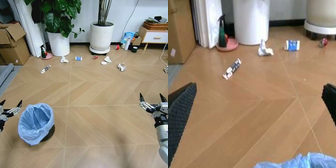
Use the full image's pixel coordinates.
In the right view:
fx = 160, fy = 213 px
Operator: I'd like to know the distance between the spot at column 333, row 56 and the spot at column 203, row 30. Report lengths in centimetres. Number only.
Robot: 111
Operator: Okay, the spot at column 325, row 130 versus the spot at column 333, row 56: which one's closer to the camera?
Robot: spot at column 325, row 130
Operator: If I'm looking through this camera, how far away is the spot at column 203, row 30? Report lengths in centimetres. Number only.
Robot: 141
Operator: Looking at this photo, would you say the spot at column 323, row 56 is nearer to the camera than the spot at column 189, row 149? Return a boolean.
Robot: false
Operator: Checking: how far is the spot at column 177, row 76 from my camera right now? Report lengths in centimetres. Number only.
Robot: 108
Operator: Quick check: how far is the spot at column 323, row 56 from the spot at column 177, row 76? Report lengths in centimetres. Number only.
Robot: 113
